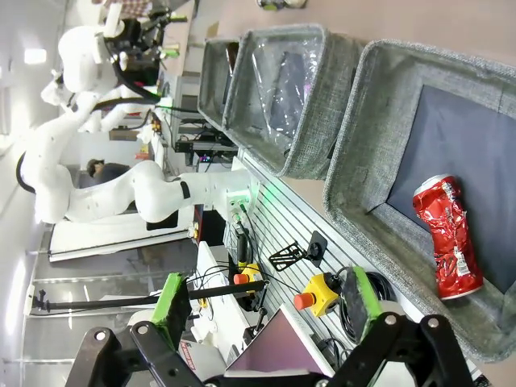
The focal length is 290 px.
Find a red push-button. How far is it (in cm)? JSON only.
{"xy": [302, 301], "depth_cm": 63.7}
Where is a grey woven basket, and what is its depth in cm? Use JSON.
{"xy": [355, 145], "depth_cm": 34.1}
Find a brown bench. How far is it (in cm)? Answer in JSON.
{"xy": [420, 20], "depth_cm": 28.7}
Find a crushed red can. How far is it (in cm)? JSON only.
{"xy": [448, 241], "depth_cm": 24.7}
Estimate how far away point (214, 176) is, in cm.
100.1
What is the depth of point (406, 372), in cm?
40.0
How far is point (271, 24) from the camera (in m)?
0.608
